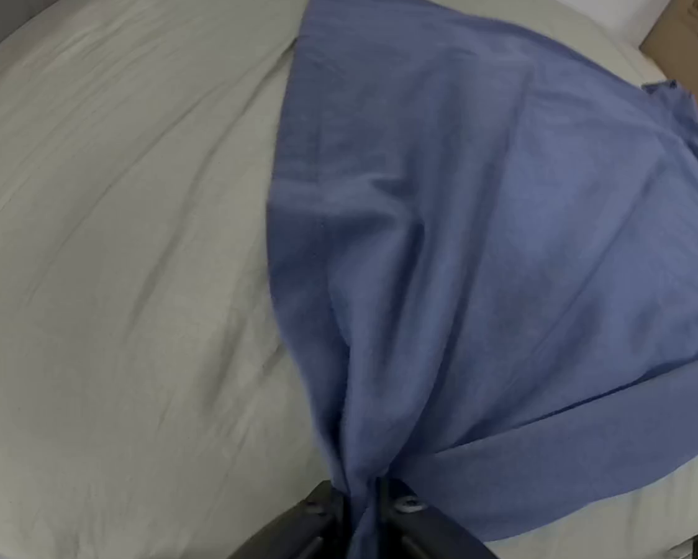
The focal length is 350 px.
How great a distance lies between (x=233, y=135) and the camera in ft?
0.516

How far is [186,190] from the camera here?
13.7 centimetres

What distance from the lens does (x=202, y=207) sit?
133 mm

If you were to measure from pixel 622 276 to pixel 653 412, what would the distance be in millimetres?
68

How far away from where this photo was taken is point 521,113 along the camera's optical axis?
19.2cm

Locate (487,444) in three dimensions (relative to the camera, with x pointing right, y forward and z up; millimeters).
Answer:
(46, 101, -53)

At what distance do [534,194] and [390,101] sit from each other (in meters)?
0.090

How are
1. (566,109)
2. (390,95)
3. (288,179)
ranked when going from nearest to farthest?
(288,179) → (390,95) → (566,109)

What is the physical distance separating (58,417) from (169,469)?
46 mm

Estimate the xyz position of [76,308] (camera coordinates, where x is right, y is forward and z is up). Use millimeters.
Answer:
(-100, 105, -6)

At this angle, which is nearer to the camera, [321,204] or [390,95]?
[321,204]

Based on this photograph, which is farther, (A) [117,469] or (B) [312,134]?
(B) [312,134]

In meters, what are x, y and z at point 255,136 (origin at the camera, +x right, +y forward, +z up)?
(-0.044, 0.158, 0.069)

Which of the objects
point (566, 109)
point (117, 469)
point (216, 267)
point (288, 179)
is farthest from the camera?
point (566, 109)

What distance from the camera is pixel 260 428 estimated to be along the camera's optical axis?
0.315 ft

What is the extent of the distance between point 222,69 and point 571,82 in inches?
10.43

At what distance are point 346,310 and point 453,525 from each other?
0.073 metres

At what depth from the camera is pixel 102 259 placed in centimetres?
11.6

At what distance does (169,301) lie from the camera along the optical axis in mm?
111

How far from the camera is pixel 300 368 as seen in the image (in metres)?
0.106

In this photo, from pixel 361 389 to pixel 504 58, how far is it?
0.898 feet

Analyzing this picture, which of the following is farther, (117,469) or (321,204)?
(321,204)

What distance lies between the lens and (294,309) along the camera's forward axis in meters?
0.115
